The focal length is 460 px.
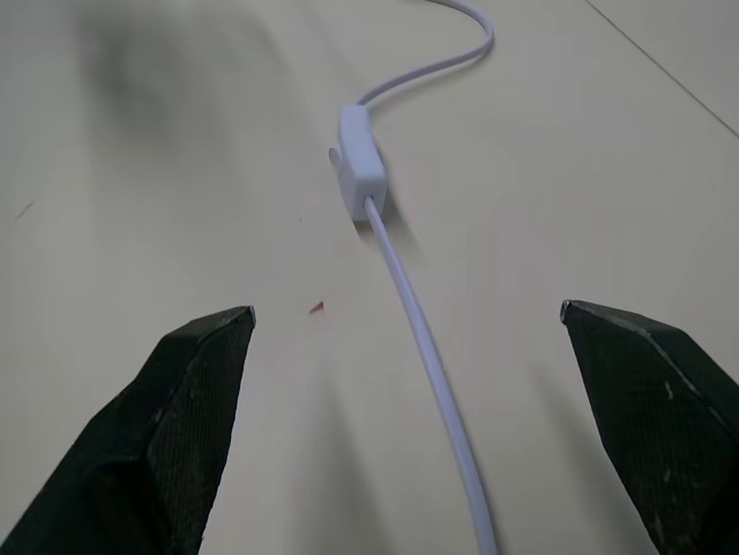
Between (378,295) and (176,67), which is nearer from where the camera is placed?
(378,295)

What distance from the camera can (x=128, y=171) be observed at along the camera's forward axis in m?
0.224

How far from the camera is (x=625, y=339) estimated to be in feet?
0.257

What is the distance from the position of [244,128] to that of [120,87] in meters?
0.085

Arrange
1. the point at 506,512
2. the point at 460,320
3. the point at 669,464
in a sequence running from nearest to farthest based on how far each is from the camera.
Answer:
the point at 669,464, the point at 506,512, the point at 460,320

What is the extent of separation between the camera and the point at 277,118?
24.5 cm

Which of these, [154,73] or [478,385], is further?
[154,73]

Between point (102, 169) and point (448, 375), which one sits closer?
point (448, 375)

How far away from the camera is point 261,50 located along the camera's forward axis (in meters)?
0.280

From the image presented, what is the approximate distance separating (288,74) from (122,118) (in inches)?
3.73

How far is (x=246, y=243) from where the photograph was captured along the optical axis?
20.0 cm

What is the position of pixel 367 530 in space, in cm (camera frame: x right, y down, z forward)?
(0.1, 7.7, 13.8)

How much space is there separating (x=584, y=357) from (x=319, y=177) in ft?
0.519

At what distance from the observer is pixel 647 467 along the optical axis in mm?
72

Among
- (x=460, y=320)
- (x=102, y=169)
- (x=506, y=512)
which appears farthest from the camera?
(x=102, y=169)

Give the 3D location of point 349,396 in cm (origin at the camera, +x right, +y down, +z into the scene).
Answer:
(-0.5, 4.2, 16.1)

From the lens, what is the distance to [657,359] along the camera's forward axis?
2.74 inches

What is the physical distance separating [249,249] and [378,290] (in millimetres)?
60

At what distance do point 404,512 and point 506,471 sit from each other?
0.035 meters

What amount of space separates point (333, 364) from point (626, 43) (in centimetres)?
28.3

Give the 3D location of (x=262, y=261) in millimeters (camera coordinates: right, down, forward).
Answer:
(-43, -6, 195)

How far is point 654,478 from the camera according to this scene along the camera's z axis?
71 millimetres

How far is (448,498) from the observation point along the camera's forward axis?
0.466ft
